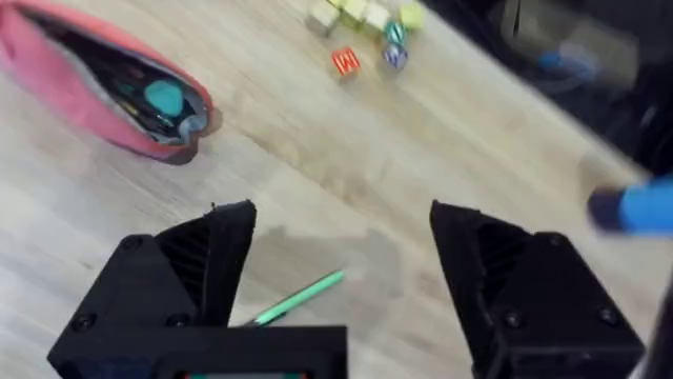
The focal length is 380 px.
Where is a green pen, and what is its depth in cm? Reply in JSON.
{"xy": [332, 278], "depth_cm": 46.5}
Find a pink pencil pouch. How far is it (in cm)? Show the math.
Pixel: (103, 100)
Edges: (74, 124), (121, 31)
Apparent span = sqrt((121 - 74)^2 + (124 - 31)^2) = 104 px
Real span: about 10.3 cm
Distance from the camera = focal length * real span / apparent span = 380 * 10.3 / 104 = 37.6 cm
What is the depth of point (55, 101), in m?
0.38
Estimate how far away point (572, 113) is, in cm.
173.7
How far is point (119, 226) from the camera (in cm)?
42.0
